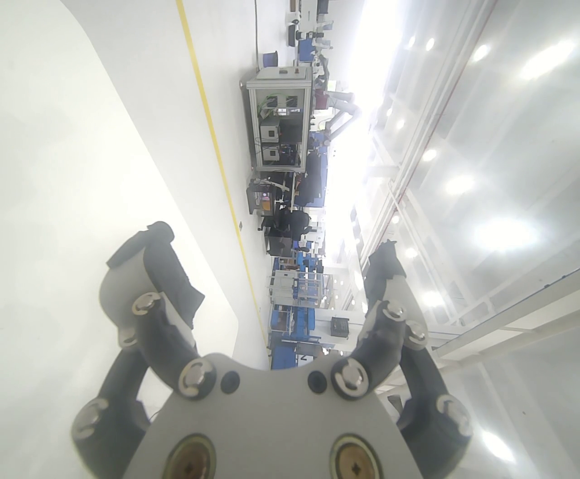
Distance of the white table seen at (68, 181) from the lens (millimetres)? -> Along the camera's viewing axis, the white table seen at (68, 181) is 223 millimetres out.
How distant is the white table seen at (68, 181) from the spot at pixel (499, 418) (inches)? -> The 3D distance between the spot at pixel (499, 418) and the white table seen at (68, 181) comes to 233.7 inches.
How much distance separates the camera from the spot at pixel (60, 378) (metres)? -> The spot at pixel (60, 378) is at a depth of 0.227 metres.
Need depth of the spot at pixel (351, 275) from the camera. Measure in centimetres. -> The estimated depth of the spot at pixel (351, 275) from the camera is 651.7 centimetres.
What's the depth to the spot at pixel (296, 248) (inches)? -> Along the camera's viewing axis, the spot at pixel (296, 248) is 210.4 inches out.
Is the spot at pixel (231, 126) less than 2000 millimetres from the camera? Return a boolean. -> False
